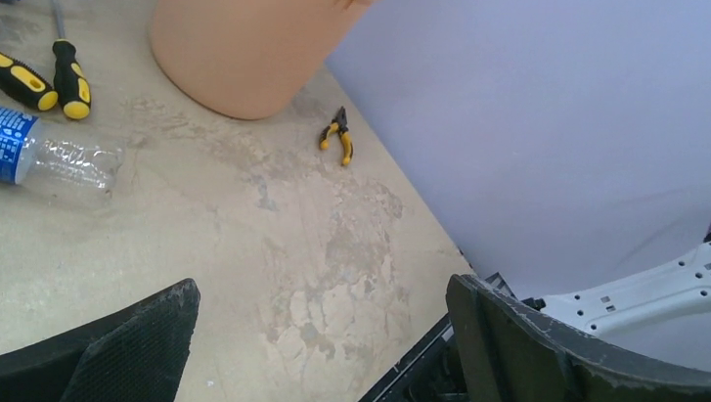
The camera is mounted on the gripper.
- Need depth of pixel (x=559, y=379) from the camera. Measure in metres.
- approx. 0.075 m
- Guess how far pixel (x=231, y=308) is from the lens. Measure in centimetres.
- approx. 40.5 cm
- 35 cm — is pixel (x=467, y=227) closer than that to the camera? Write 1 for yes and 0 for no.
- 0
